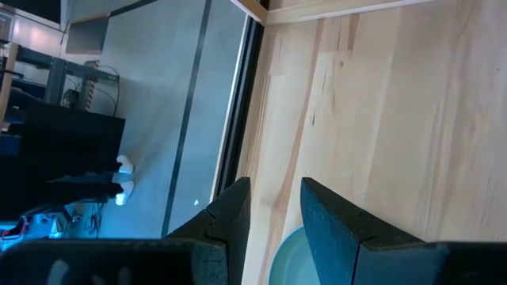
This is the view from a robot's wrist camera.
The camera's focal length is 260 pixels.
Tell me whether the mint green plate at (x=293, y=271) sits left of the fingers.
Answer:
No.
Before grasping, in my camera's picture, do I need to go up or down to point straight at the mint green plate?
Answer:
Down.
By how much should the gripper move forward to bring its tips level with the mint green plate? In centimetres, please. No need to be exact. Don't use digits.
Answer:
Fourteen centimetres.
